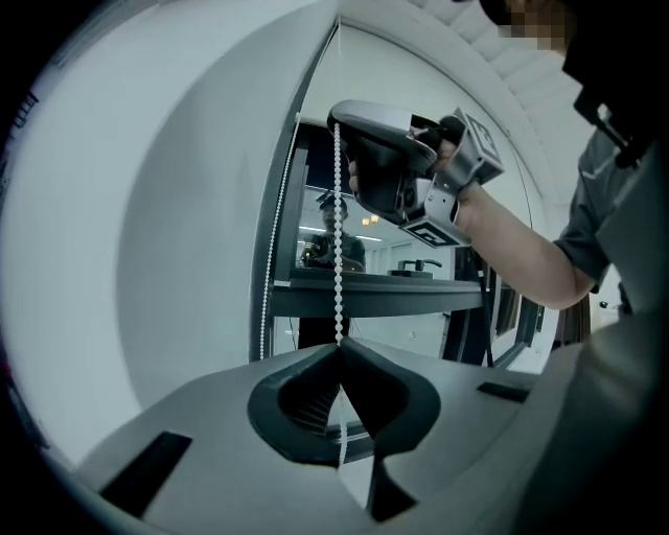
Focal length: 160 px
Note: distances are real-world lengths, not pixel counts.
> Between the spot at (390,311) and the spot at (345,349), what's the distance?
Roughly 0.333 m in a straight line.
> dist the spot at (443,227) to the spot at (388,293)?
That's roughly 0.278 m.
> What depth would a depth sensor at the camera report for the spot at (388,293)?
0.383 m.
> What's the camera depth reading for the spot at (356,291)?
I'd estimate 0.358 m.
> For the spot at (390,311) and the spot at (345,349), whose distance to the camera is larger?
It would be the spot at (390,311).
